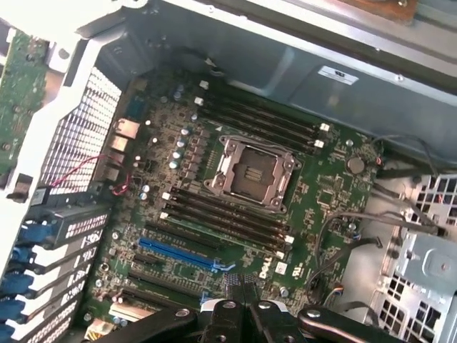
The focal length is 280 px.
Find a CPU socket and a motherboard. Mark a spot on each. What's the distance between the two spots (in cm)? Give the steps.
CPU socket: pixel (254, 169), depth ≈ 33.8 cm
Motherboard: pixel (237, 175), depth ≈ 33.7 cm
Difference in the image plane ≈ 2.2 cm
Depth difference = 33.8 - 33.7 = 0.1 cm
Total distance = √(difference in the image plane² + depth difference²) = √(2.2² + 0.1²) = 2.2 cm
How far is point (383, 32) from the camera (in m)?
0.38
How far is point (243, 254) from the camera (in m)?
0.34
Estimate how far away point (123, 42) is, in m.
0.22
